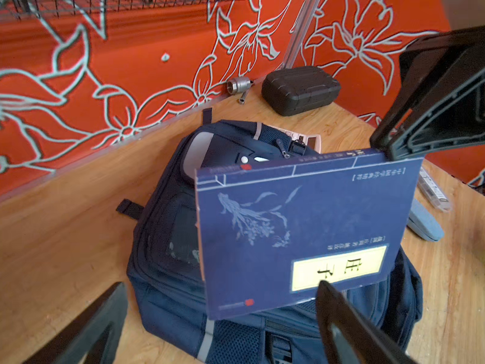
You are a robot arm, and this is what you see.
If the gripper were to line up with the book near 301,220, would it shift left or right?
(A) left
(B) right
(B)
Along the approach axis, how far is the strap near 128,207 ahead of the jaws?
(A) 121 millimetres
(B) 493 millimetres
(C) 996 millimetres
(D) 244 millimetres
(D)
Need the left-right offset of the strap near 128,207 wrt the fingertips.
(A) 162 millimetres to the right
(B) 162 millimetres to the left
(B)
How far does the hand have to reach forward to get level with the book near 301,220?
(A) 71 millimetres
(B) 33 millimetres
(A)
